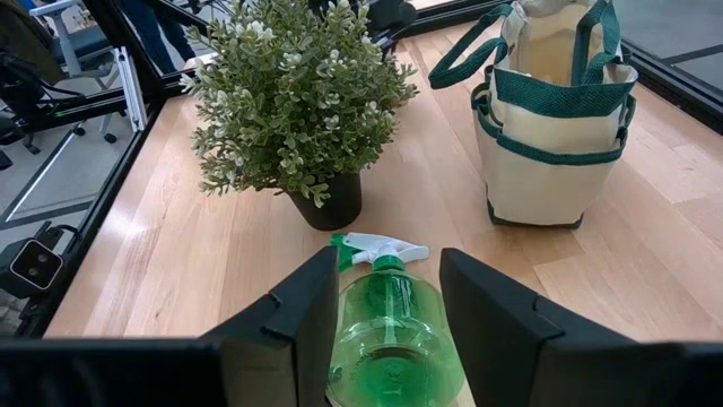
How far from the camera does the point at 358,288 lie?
23.8cm

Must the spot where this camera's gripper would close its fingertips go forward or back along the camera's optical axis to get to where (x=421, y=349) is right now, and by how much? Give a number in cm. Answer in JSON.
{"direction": "forward", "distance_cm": 9.2}

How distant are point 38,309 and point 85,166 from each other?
7.472 feet

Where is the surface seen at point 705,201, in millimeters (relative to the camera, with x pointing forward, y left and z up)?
(316, -301, 1)

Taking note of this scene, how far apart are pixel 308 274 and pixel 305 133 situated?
0.595 ft

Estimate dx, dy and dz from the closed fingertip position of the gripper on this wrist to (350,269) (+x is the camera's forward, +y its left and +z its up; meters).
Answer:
(0.230, 0.019, -0.043)

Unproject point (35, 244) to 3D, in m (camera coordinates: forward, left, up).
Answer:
(0.385, 0.344, -0.044)

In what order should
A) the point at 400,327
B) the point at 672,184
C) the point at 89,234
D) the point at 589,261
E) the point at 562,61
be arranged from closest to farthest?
1. the point at 400,327
2. the point at 589,261
3. the point at 672,184
4. the point at 562,61
5. the point at 89,234

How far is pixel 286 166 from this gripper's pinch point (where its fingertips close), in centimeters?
15.3

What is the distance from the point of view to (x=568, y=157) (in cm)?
24.8

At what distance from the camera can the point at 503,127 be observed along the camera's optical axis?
266 millimetres

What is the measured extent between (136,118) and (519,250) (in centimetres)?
64.1

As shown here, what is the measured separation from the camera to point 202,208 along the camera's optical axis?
0.447m

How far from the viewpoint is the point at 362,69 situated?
25.3 cm

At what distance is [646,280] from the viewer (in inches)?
10.98

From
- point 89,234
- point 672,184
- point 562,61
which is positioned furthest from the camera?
point 89,234

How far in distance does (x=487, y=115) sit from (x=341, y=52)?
0.124m

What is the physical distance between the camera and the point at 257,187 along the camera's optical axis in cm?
27.7

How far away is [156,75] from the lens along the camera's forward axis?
26.83 inches

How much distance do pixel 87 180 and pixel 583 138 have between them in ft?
8.233

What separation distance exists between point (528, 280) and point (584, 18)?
0.234 meters

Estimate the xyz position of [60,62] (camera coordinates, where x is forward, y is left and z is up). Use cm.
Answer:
(222.2, 183.0, 85.9)

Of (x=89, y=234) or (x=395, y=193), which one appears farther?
(x=89, y=234)

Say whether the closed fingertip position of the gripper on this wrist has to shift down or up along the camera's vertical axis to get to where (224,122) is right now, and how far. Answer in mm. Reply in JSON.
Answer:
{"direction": "up", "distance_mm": 70}

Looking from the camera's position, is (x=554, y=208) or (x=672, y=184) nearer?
(x=554, y=208)

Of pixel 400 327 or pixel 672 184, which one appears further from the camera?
pixel 672 184

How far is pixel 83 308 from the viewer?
37.2 cm
